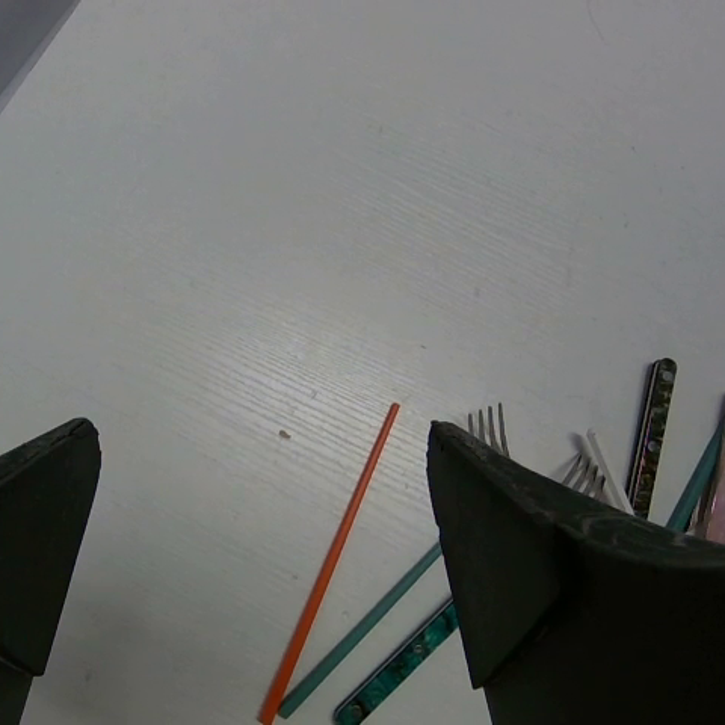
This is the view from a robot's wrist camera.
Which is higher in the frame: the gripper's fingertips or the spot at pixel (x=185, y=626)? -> The gripper's fingertips are higher in the frame.
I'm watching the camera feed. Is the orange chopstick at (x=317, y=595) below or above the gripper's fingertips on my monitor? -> The orange chopstick at (x=317, y=595) appears below the gripper's fingertips in the photo.
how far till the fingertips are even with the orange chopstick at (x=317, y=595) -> 0.028 metres from the fingertips.
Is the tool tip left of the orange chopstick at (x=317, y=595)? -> yes
